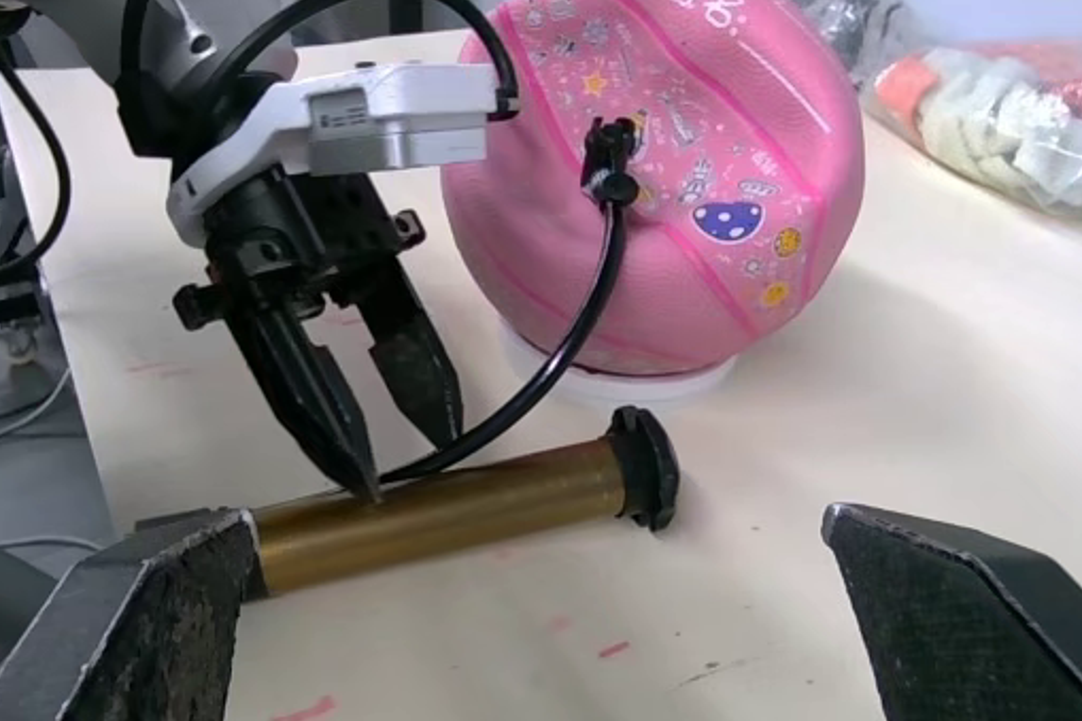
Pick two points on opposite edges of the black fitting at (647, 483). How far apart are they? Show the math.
True span ~ 4.7 cm
Opposite edges: (635, 407), (655, 530)
Span in the image = sqrt((655 - 635)**2 + (530 - 407)**2) = 125 px
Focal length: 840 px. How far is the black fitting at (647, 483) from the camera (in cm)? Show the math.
Depth = focal length * true span / span in the image = 840 * 4.7 / 125 = 31.6 cm
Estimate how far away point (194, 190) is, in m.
0.25
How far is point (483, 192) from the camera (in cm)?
32.1
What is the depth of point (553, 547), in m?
0.29
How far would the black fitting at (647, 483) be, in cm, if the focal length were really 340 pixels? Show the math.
Depth = focal length * true span / span in the image = 340 * 4.7 / 125 = 12.8 cm
